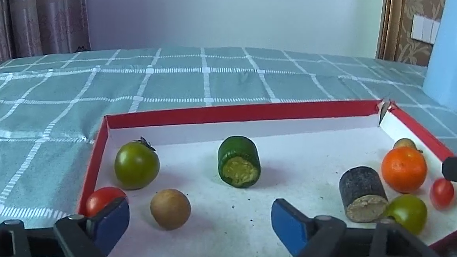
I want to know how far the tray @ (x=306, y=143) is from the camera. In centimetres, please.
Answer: ~28.2 centimetres
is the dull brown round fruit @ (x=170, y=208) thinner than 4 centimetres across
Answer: yes
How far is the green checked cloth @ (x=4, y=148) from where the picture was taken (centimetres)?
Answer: ~26.5 centimetres
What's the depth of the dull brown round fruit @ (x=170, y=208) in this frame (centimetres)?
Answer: ~17.8 centimetres
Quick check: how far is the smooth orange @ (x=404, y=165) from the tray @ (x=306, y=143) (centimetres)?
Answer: ~10.4 centimetres
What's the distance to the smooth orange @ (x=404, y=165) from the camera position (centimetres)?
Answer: ~20.5 centimetres
